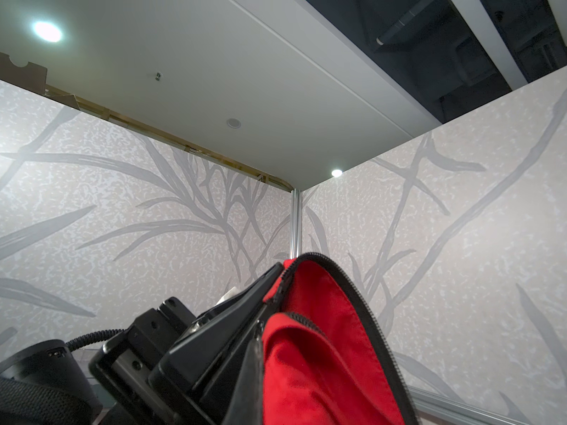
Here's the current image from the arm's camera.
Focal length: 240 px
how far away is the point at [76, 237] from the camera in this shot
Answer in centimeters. Roughly 52.3 centimeters.
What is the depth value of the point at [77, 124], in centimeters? Roughly 57.2 centimeters.
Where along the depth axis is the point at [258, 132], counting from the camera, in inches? Roughly 93.9 inches.
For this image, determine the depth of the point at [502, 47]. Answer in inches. Roughly 63.0 inches.
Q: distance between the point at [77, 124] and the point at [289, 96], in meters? Roughly 1.645 meters.
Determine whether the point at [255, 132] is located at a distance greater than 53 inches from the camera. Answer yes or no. Yes.
